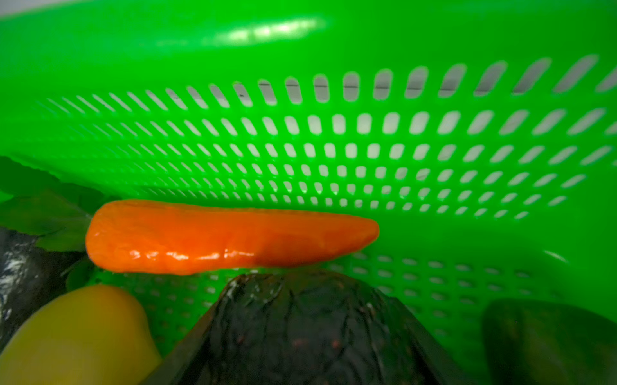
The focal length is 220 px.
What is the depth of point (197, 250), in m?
0.096
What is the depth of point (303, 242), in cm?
9.5
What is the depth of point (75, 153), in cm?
9.9
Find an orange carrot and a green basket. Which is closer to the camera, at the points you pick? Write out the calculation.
Orange carrot: pixel (144, 235), depth ≈ 9.7 cm
Green basket: pixel (427, 116), depth ≈ 6.0 cm
Depths: 6.0 < 9.7
Answer: green basket
